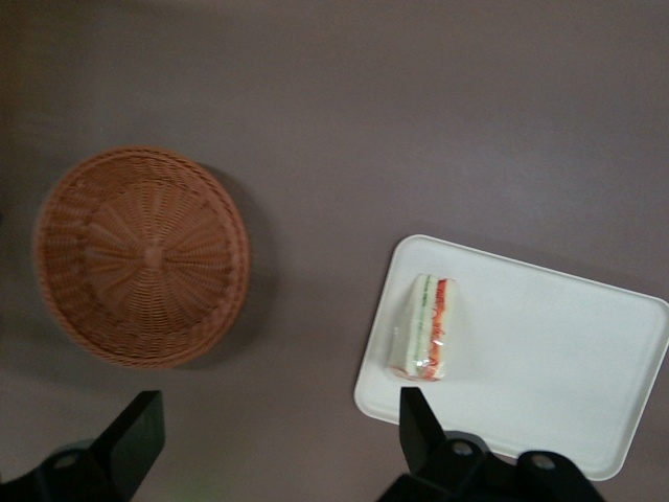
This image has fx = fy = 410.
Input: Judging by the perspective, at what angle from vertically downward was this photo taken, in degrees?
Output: 6 deg
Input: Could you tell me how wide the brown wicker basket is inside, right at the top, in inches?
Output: 11 inches
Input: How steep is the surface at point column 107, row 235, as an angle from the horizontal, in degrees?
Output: 2 deg
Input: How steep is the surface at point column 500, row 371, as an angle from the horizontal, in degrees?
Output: 0 deg
